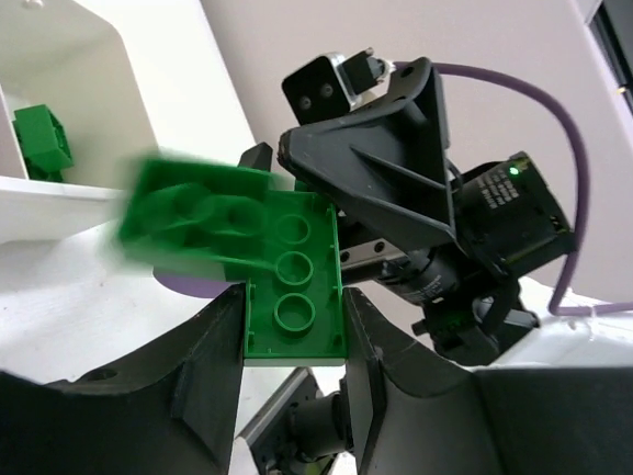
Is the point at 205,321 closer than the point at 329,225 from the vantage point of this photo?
Yes

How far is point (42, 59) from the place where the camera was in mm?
302

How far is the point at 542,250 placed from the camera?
25.7 cm

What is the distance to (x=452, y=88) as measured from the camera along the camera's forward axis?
2.270 feet

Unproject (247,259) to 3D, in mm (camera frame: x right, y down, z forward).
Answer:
(-22, 7, 138)

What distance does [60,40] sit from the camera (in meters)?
0.292

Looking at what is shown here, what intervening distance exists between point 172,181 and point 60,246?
22.1 cm

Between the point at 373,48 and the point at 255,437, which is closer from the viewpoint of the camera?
the point at 255,437

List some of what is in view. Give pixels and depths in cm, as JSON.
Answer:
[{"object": "flat green lego", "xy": [293, 303], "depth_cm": 13.7}]

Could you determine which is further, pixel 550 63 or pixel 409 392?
pixel 550 63

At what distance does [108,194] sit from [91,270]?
0.376 ft

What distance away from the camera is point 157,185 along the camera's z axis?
0.430 ft

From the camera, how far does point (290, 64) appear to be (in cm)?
77.0

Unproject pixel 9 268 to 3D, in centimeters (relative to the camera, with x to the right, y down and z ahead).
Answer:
(-19.1, 1.9, 26.5)

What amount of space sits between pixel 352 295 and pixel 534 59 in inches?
26.70

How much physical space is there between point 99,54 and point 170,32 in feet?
1.113

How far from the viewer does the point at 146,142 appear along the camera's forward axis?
0.297 m

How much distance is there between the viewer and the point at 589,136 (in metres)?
0.643
